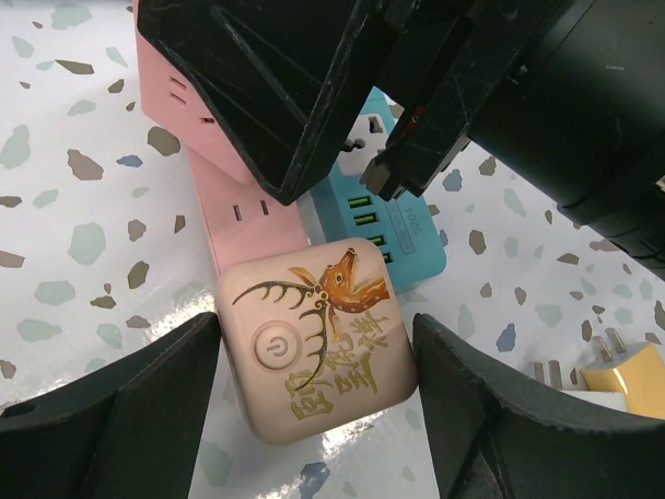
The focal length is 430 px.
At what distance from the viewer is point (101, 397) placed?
79mm

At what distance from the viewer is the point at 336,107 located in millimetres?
92

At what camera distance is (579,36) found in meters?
0.085

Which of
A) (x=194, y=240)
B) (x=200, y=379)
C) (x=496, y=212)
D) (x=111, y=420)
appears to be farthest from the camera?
(x=496, y=212)

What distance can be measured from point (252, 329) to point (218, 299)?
16 millimetres

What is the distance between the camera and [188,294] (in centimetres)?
20.8

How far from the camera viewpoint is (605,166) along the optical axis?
9.2 cm

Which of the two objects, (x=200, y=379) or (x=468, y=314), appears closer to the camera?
(x=200, y=379)

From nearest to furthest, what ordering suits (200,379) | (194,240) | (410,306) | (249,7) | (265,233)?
(249,7), (200,379), (265,233), (194,240), (410,306)

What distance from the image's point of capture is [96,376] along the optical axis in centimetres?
9.1

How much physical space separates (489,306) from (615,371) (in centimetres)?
7.5

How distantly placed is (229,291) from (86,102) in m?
0.164

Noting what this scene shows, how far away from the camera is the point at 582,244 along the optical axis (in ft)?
0.943

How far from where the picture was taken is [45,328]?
0.614 ft

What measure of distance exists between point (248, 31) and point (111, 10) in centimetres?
18.9

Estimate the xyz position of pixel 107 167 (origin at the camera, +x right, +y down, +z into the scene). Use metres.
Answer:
(-0.114, -0.041, 0.216)

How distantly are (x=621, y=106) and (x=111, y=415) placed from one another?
0.381ft

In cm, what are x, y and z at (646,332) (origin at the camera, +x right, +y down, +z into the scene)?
(21.1, 5.5, 28.0)

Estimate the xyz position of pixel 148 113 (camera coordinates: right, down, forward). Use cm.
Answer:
(-7.2, -5.3, 16.6)

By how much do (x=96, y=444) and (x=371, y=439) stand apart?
0.530ft

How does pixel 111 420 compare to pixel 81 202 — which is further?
pixel 81 202

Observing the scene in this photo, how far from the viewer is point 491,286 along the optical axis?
0.257 meters
